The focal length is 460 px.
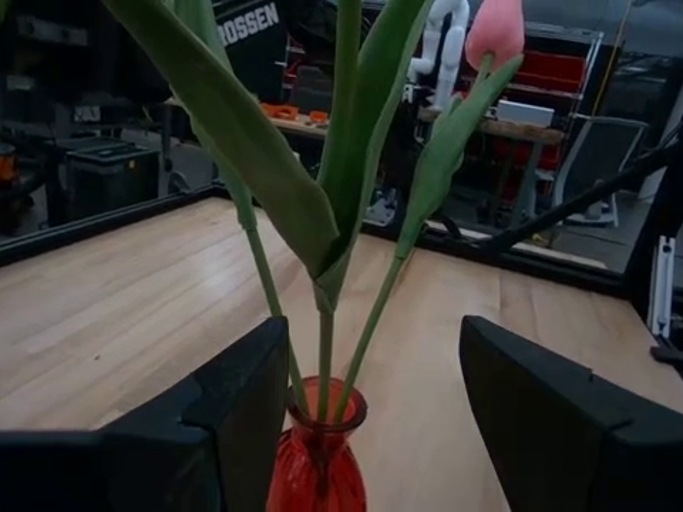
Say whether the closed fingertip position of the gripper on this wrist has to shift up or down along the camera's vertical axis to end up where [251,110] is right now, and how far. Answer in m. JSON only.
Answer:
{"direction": "up", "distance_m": 0.047}

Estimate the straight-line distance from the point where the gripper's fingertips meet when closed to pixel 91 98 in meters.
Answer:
0.27

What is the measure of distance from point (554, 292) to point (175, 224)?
0.58 m

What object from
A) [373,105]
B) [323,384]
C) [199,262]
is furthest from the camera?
[199,262]

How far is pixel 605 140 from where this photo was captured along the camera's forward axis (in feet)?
8.85

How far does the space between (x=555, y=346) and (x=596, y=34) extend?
3.92 meters

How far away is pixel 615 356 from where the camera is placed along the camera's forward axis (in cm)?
52.7

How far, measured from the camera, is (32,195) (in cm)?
272.6

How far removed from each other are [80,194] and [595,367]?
2.55 metres

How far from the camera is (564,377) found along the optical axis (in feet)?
0.24

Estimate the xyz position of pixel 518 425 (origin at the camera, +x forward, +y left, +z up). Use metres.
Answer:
(0.079, -0.031, -0.029)

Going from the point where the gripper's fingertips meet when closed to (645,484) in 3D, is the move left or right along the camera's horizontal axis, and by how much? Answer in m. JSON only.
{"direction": "right", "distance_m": 0.025}

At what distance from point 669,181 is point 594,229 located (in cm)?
255.2

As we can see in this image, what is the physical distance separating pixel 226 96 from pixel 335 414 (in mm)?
153

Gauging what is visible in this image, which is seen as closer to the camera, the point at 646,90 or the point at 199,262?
the point at 199,262

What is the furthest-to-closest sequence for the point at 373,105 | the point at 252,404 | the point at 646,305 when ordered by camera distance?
the point at 646,305
the point at 373,105
the point at 252,404

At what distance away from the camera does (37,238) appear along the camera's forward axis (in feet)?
1.76

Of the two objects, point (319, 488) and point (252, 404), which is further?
point (319, 488)

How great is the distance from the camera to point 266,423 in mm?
82

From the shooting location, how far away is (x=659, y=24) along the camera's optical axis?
12.460ft

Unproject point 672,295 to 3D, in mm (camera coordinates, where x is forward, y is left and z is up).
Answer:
(625, -450, -53)

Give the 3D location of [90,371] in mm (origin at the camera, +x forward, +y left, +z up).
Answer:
(363, 201, -93)

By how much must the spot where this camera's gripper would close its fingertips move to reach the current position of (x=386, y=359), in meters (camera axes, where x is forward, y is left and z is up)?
(0.339, -0.034, -0.080)

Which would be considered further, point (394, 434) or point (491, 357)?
point (394, 434)

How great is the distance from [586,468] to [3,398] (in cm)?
38.4

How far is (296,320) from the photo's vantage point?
0.49 meters

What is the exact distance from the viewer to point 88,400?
0.33 m
